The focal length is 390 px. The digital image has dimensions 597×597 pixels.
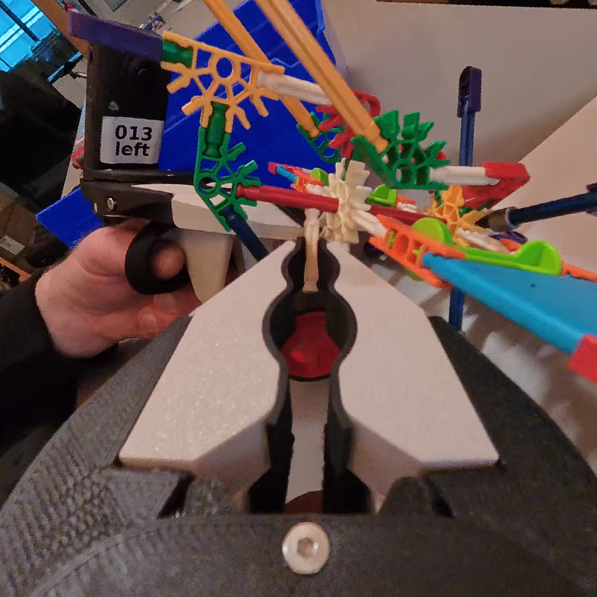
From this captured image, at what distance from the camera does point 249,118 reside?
27.5cm

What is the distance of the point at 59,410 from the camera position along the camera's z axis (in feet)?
1.064

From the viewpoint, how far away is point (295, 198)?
0.455ft

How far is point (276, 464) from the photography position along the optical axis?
20.3 cm

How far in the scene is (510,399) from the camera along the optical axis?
2.92 inches

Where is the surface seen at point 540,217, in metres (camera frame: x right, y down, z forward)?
(0.070, -0.024, 0.109)

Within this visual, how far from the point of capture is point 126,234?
0.727ft

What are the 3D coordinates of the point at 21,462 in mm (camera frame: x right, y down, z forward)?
(-194, 114, 287)

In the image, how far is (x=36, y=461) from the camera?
0.066 meters

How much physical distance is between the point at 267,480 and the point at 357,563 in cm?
16.1

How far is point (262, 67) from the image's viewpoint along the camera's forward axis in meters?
0.118

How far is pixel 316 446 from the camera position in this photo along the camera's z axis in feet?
0.660

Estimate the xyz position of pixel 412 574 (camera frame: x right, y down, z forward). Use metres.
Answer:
(0.014, 0.033, 0.048)
